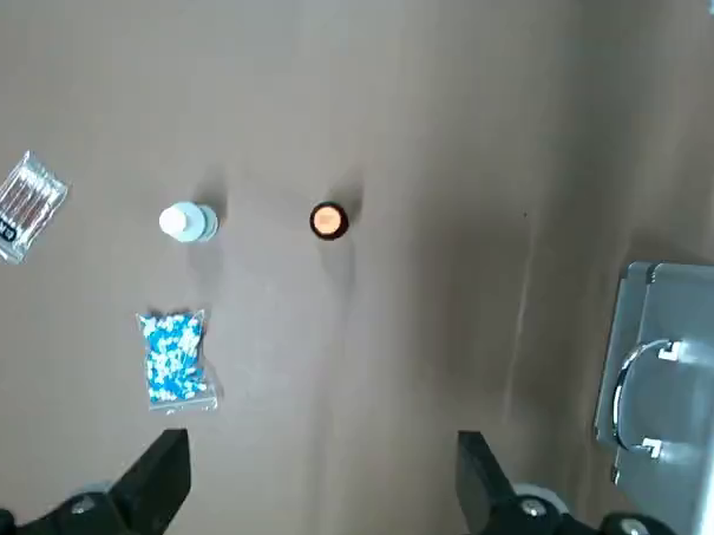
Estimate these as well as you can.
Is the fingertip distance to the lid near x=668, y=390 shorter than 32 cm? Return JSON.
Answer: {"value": false}
